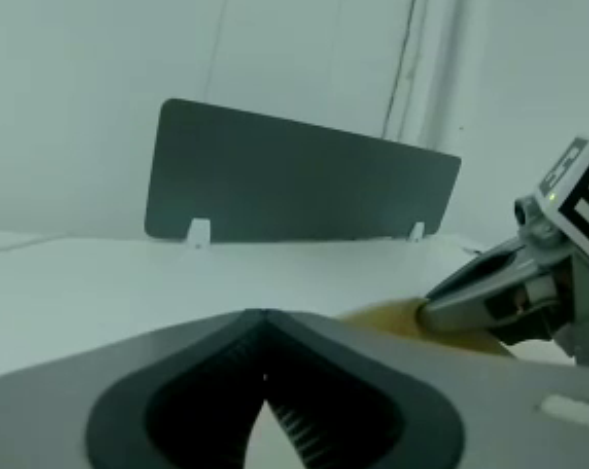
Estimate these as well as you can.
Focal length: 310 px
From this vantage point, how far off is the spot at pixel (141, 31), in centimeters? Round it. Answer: 42 cm
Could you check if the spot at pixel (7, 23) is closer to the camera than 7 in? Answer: no
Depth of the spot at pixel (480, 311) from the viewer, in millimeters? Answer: 226 mm
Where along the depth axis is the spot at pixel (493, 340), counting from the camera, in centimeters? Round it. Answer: 26 cm
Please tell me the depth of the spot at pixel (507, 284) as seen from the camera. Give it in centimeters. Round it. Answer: 21 cm
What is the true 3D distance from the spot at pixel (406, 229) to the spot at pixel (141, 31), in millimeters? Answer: 780 mm
